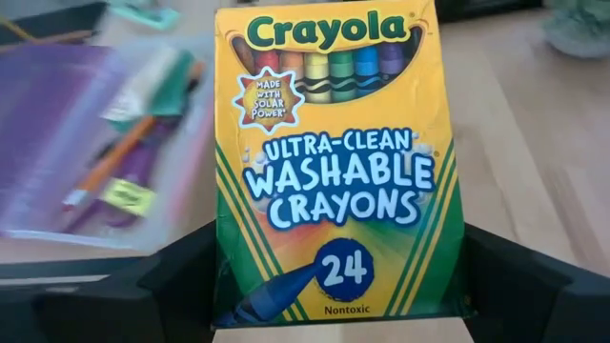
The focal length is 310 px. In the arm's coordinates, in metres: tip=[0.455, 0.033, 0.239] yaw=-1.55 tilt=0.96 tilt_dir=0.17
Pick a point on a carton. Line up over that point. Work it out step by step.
Carton: at (333, 163)
Spot straight below the gripper: (335, 228)
Gap right in the picture ≈ 0.003 m
Gap up in the picture ≈ 0.006 m
Picture right, in the arm's axes = (cos(yaw), sin(yaw)) = (cos(-1.55), sin(-1.55)) = (0.021, -1.000)
Picture up, in the arm's axes = (-sin(yaw), cos(yaw)) = (1.000, 0.021)
Move = gap right · picture right + gap up · picture up = 0.003 · (0.021, -1.000) + 0.006 · (1.000, 0.021) = (0.006, -0.003) m
Target = tip + move = (0.455, 0.033) + (0.006, -0.003) = (0.461, 0.030) m
Distance to move = √(0.006² + (-0.003)²) = 0.007 m
Lined up already (within 0.02 m)? 0.007 < 0.02, so yes
